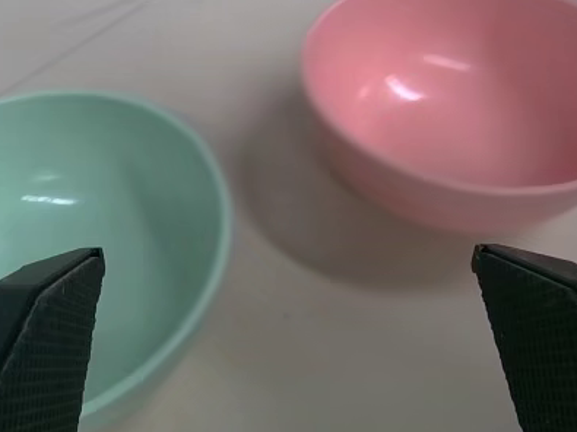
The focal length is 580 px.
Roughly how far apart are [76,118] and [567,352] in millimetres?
208

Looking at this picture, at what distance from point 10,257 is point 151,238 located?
0.059 meters

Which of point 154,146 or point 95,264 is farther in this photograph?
point 154,146

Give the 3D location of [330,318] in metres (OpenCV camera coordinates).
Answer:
(0.015, 0.038, 0.217)

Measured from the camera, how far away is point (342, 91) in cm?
26.0

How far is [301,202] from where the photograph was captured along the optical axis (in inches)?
9.97

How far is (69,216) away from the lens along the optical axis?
0.240m

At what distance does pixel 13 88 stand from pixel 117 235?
137 mm

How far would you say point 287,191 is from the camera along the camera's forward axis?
25.7 cm

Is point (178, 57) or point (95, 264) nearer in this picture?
point (95, 264)

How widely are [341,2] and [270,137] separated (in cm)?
6.9

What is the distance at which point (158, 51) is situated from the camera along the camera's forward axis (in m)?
0.329

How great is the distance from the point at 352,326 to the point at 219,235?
6.1 centimetres

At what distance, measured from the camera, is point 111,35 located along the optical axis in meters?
0.339

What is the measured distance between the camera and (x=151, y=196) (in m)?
0.229

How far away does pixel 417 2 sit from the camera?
0.870 ft

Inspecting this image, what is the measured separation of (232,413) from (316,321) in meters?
0.046

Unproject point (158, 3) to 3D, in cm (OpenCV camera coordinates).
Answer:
(-8.3, -13.6, 36.1)

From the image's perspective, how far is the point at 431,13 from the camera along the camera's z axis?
10.62 inches

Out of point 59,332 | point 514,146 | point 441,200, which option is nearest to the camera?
point 59,332

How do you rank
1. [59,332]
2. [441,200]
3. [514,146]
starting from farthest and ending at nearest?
[514,146], [441,200], [59,332]

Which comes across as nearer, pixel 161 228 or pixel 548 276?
pixel 548 276

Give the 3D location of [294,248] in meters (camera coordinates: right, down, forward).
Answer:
(0.002, 0.013, 0.238)
